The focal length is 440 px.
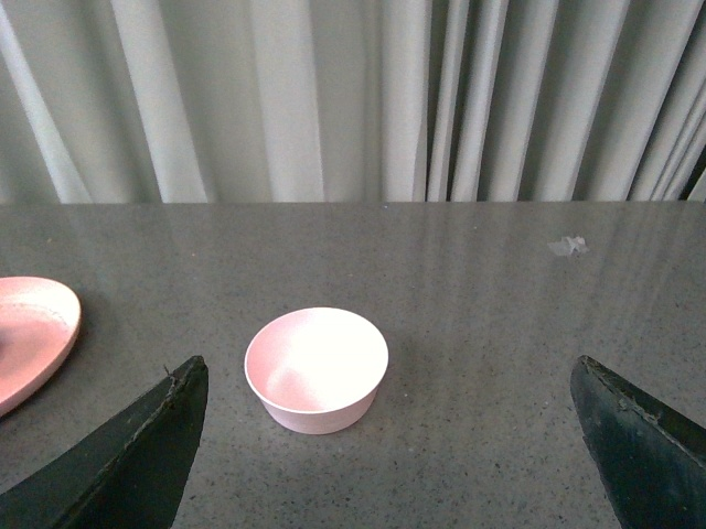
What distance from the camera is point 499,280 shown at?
533mm

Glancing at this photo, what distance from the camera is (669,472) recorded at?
73 mm

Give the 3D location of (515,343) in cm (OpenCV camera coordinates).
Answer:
(16.4, 7.4, 44.3)

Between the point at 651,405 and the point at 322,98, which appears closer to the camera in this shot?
the point at 651,405

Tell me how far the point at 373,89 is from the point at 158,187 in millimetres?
392

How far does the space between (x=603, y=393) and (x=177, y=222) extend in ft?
2.168

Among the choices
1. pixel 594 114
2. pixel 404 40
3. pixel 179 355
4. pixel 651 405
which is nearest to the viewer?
pixel 651 405

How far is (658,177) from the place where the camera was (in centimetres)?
67.2

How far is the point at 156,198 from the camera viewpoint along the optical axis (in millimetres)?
751

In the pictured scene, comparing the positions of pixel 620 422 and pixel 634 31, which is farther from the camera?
pixel 634 31

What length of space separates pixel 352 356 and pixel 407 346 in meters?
0.061

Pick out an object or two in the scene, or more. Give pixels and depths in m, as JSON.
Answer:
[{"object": "bowl", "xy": [318, 370], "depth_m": 0.415}]

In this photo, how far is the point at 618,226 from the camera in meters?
0.648

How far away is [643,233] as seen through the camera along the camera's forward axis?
24.87 inches

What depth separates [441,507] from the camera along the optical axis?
1.002ft

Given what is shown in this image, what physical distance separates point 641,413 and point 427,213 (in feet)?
2.041

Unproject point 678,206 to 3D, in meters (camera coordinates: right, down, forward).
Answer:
(0.525, -0.102, 0.702)

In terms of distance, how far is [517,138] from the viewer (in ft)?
2.140
